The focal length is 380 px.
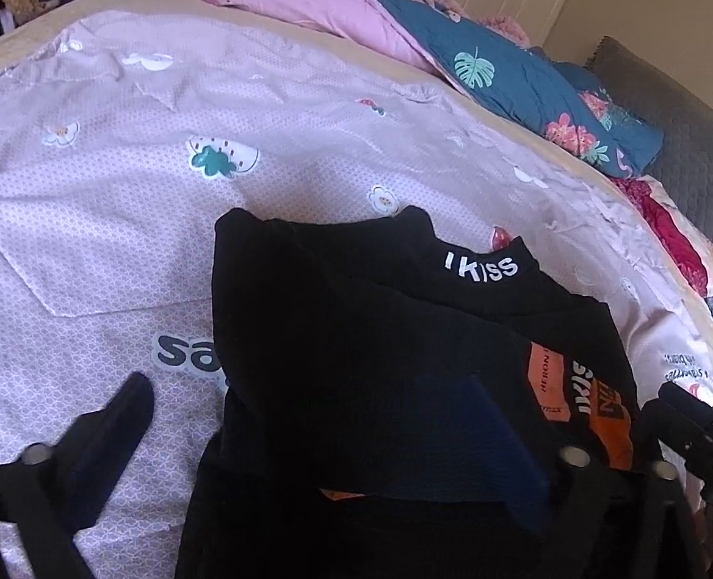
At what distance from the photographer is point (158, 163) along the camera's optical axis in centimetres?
23.5

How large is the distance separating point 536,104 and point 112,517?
114.4cm

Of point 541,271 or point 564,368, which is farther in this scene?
point 541,271

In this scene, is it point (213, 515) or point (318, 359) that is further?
point (318, 359)

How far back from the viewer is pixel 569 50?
2000mm

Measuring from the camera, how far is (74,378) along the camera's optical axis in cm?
13.8

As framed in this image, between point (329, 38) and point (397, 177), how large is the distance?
694 millimetres

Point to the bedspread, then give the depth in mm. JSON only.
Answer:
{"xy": [60, 190], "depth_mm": 186}

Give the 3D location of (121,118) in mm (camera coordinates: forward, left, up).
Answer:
(260, 204, 153)

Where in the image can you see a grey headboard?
[701,171]

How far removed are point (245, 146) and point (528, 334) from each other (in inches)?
11.05

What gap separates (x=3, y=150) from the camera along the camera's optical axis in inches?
7.16

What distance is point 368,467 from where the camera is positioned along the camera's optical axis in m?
0.17

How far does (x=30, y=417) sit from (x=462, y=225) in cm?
37.9

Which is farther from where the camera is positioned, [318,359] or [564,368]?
[564,368]

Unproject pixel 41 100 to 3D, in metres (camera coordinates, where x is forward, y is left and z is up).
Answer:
(0.233, 0.299, 0.185)

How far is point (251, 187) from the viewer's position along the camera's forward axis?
0.870 feet

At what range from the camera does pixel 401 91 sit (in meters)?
0.59

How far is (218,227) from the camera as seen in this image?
0.21m
